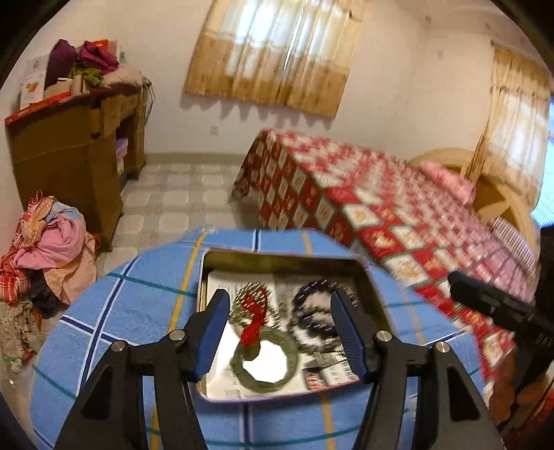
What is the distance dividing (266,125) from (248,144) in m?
0.267

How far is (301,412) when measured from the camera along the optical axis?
0.153 m

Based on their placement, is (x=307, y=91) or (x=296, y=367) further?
(x=307, y=91)

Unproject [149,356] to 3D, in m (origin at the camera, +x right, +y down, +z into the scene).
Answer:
(-0.052, 0.047, 0.064)

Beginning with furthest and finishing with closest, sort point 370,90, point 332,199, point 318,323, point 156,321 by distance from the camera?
point 370,90 → point 332,199 → point 318,323 → point 156,321

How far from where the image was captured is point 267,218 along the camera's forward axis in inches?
41.61

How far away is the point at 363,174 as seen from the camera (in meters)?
0.846

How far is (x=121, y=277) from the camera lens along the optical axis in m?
0.200

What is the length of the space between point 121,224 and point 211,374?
1291 mm

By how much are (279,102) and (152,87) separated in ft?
3.888

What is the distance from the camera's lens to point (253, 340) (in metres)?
0.185

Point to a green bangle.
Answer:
[265,362]

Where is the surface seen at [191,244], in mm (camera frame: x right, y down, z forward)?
(-121, 9, 278)

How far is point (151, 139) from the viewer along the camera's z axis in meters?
1.572

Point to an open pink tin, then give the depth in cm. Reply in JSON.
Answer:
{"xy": [284, 255], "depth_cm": 24.4}

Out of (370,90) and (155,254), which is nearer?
(155,254)

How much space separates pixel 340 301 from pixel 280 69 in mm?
2068

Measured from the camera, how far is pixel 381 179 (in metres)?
0.876

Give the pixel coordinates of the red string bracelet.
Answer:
(255, 320)

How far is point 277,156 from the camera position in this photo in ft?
3.021
